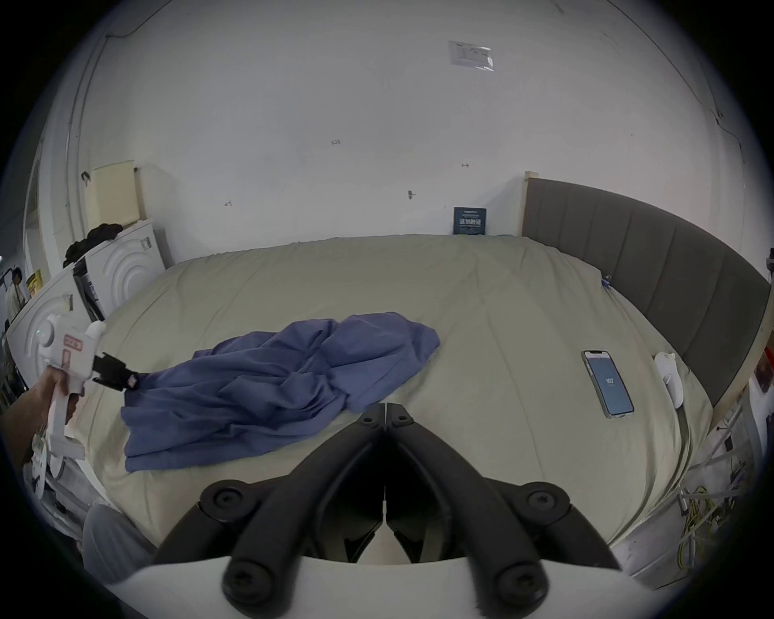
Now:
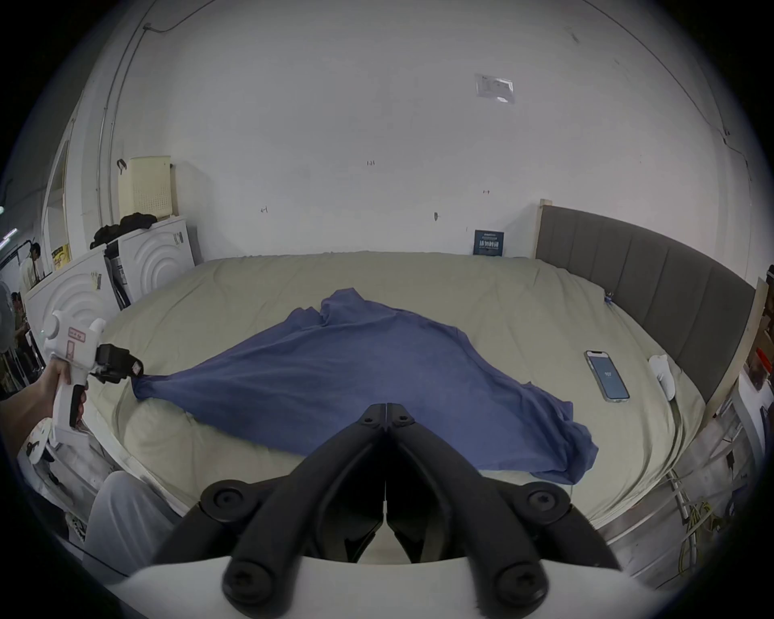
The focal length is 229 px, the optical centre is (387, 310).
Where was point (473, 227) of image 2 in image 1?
[452, 205]
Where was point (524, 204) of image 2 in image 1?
[508, 178]
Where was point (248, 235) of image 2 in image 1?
[215, 231]
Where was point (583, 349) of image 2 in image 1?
[580, 348]
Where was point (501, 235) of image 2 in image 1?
[483, 211]
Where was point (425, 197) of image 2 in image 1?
[397, 175]
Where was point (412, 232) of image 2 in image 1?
[385, 213]
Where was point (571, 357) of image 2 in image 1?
[567, 361]
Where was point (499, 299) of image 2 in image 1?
[480, 288]
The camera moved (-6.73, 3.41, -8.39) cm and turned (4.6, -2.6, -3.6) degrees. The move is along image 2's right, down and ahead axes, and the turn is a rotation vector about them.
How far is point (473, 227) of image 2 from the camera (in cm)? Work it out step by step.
Match in image 1: (452, 205)
Lens distortion: too large to triangulate
Depth ≈ 115.1 cm
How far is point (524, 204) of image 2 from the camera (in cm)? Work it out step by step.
Match in image 1: (508, 178)
Lens distortion: too large to triangulate
Depth ≈ 105.4 cm
